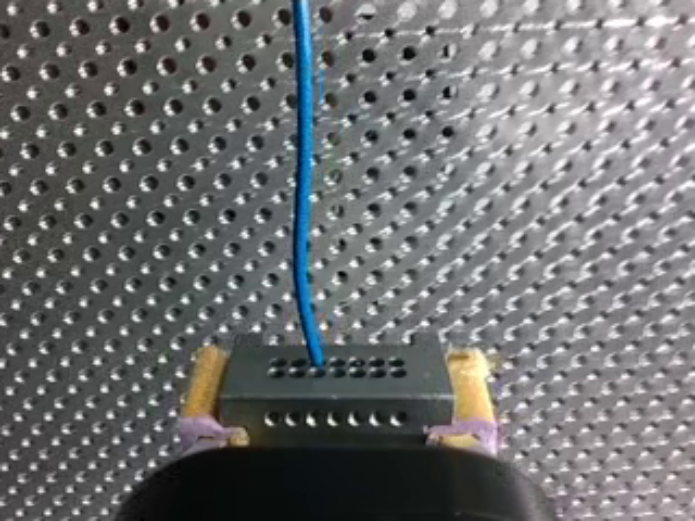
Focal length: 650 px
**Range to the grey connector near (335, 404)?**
109 mm

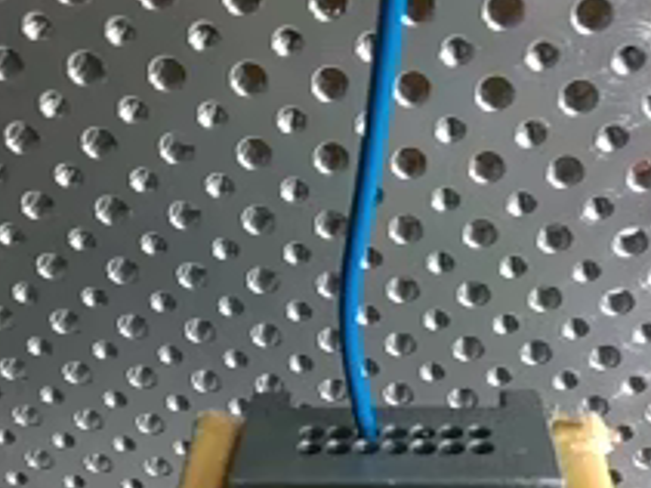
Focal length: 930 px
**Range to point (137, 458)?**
307 mm

